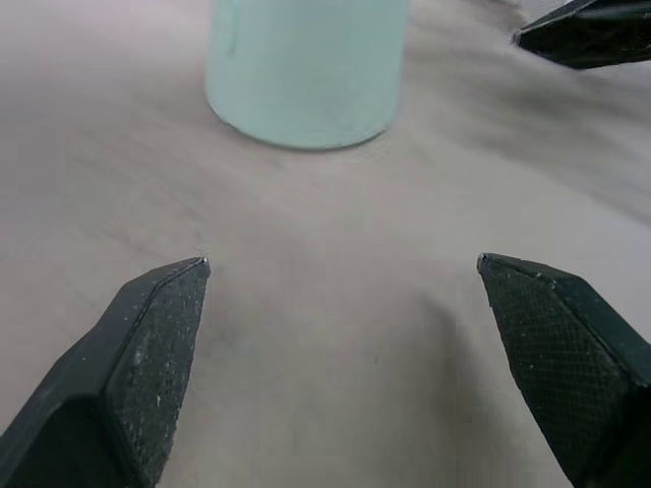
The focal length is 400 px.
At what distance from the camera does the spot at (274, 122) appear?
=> 6.1 inches
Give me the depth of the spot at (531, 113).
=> 7.9 inches
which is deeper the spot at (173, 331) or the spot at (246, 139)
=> the spot at (246, 139)
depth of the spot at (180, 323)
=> 3.3 inches
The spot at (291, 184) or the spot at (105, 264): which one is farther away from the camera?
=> the spot at (291, 184)
